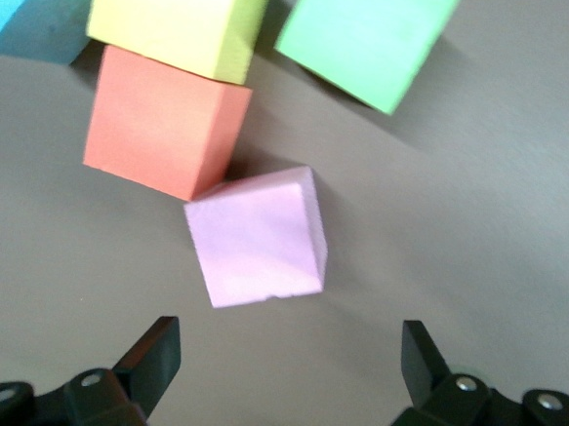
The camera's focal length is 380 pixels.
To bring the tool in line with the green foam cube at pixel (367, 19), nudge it right.
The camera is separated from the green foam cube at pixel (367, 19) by 0.168 m.
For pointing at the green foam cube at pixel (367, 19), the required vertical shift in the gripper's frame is up.
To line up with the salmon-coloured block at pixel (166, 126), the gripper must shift left.
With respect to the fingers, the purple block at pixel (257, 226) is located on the left.
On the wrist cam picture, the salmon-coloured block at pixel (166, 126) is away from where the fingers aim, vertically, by 0.095 m up.
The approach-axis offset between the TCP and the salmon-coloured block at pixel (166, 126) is 0.030 m.
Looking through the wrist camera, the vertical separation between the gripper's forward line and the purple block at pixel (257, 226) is 0.044 m up.
